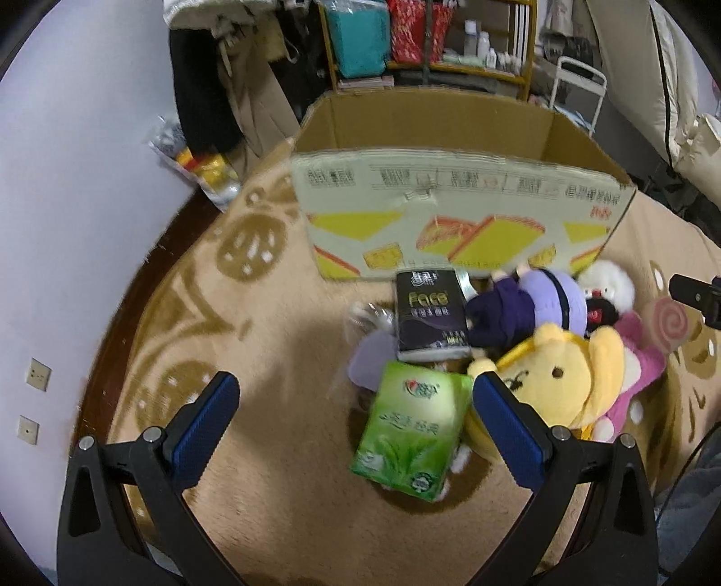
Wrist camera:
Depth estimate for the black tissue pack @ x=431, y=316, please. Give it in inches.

7.0

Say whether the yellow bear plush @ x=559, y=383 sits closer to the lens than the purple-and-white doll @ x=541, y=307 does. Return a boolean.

true

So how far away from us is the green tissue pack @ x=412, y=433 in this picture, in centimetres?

13.3

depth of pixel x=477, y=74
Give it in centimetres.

67.7

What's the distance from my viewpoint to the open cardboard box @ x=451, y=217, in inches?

6.5

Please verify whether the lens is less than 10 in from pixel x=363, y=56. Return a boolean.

false

